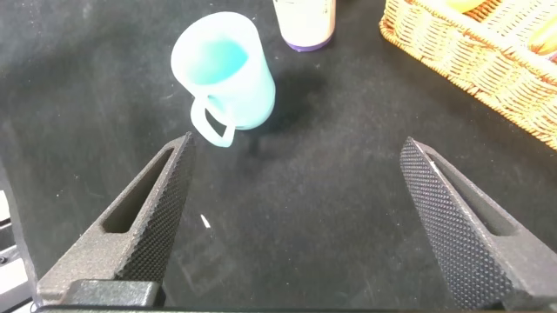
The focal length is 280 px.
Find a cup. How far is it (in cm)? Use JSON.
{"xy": [218, 59], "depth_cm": 26.2}
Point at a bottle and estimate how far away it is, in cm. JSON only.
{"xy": [305, 16], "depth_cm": 28.2}
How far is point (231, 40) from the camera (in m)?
0.254
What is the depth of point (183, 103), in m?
0.343
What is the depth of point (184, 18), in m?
0.397
